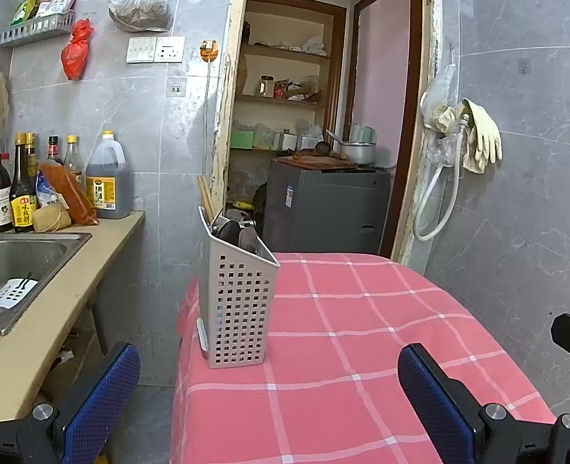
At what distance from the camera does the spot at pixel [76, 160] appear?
approximately 31.3 inches

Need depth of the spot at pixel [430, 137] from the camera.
approximately 40.6 inches

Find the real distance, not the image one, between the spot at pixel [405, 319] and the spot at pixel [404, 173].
approximately 31.6 inches

